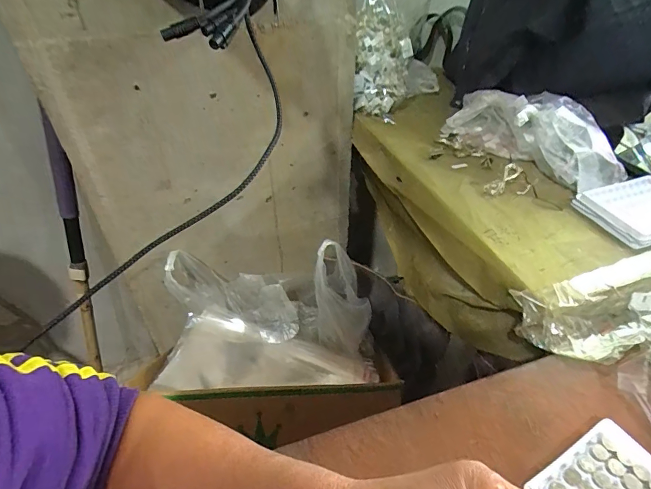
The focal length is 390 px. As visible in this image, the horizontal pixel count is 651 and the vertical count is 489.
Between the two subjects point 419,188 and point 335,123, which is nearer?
point 419,188

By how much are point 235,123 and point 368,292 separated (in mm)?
467

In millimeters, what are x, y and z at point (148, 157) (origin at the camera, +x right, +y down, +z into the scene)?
(-274, -135, 602)

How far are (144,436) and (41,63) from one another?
454 millimetres

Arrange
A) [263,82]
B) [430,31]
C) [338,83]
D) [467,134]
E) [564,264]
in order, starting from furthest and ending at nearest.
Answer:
1. [430,31]
2. [338,83]
3. [467,134]
4. [263,82]
5. [564,264]

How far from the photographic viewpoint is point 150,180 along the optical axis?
2.056ft

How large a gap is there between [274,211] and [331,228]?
0.15 m

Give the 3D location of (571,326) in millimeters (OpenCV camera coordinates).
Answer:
(249, 83, 394)

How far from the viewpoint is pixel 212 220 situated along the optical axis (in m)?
0.74

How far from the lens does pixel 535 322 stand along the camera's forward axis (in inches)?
15.20

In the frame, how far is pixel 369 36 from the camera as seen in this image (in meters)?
0.76

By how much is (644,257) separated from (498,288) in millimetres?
241

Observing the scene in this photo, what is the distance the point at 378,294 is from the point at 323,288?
29.4 cm

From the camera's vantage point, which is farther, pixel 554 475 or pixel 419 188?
pixel 419 188

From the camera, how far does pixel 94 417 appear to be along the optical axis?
0.25m

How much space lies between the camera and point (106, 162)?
587 mm

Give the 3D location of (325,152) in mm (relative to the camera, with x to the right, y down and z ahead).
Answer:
(0, -173, 733)

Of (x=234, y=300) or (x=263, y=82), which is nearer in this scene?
(x=263, y=82)

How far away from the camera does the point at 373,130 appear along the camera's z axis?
714 millimetres

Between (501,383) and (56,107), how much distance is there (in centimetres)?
61.8

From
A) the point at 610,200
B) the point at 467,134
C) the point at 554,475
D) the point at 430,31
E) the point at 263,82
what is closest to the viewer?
the point at 554,475

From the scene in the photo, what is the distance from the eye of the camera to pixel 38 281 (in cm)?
87.0

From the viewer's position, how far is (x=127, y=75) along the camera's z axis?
504 millimetres
